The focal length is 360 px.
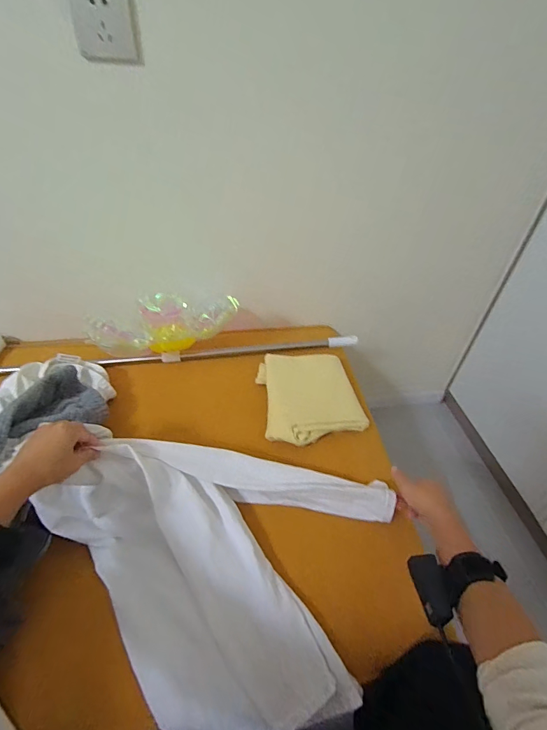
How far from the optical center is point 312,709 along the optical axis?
1.376 feet

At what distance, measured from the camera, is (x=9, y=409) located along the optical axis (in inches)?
21.50

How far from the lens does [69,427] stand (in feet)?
1.503

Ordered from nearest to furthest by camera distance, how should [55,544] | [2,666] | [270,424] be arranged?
[2,666] < [55,544] < [270,424]

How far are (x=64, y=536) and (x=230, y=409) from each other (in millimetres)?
345

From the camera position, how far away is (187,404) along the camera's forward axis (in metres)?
0.754

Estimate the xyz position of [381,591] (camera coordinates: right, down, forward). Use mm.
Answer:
(156, 327, 501)

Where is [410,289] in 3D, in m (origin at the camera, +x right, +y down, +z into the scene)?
(0.401, -0.215, 1.037)

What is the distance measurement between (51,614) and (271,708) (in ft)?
0.991

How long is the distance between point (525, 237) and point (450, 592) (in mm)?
850

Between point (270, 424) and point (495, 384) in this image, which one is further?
point (495, 384)

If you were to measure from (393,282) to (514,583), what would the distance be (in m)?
0.924

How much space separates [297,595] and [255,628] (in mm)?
70

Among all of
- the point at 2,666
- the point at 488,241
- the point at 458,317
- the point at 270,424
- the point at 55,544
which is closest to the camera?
the point at 2,666

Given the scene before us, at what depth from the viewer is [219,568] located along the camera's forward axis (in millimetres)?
495

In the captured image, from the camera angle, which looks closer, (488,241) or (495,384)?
(488,241)

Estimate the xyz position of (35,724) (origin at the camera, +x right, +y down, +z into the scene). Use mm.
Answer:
(-273, 414, 409)

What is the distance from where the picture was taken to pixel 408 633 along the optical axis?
0.468 meters

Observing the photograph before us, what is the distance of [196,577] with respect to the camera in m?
0.489

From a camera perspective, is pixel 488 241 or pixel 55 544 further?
pixel 488 241

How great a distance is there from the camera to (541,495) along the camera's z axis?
2.964 ft

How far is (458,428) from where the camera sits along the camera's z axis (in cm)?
117.4

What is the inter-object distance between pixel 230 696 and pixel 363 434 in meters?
0.442
